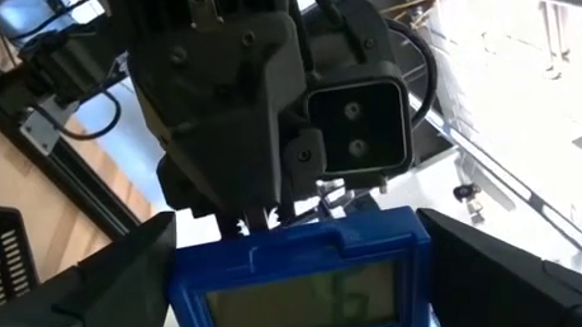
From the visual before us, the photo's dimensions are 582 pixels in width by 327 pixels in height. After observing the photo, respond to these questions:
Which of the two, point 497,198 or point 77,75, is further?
point 497,198

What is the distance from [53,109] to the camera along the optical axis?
1.846ft

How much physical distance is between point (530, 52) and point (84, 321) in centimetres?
408.1

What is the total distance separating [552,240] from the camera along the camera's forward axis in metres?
4.10

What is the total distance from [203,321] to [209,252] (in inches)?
0.63

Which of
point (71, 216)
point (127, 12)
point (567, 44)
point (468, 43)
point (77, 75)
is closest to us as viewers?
point (127, 12)

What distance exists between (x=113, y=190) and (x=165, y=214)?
646mm

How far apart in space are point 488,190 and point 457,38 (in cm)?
171.8

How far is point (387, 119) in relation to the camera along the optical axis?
0.622ft

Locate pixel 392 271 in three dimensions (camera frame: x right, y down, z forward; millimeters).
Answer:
(24, 25, 99)

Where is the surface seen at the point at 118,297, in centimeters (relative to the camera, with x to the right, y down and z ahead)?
(-3.0, 2.3, 6.9)

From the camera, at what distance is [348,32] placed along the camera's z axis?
225 mm

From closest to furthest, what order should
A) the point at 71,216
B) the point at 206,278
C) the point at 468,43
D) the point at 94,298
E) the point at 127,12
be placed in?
the point at 94,298 < the point at 206,278 < the point at 127,12 < the point at 71,216 < the point at 468,43

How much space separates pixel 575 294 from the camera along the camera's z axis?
0.07 metres

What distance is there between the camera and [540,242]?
4.14 metres

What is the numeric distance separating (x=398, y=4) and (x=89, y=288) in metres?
4.72

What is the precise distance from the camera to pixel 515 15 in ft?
11.35

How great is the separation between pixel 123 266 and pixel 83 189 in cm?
59.8

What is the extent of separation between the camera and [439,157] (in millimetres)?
4863

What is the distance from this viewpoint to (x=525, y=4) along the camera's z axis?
10.841ft

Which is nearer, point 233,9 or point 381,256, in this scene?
point 381,256

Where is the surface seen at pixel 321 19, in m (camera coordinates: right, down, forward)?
(0.016, -0.078, 0.225)

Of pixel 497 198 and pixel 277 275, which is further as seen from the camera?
pixel 497 198
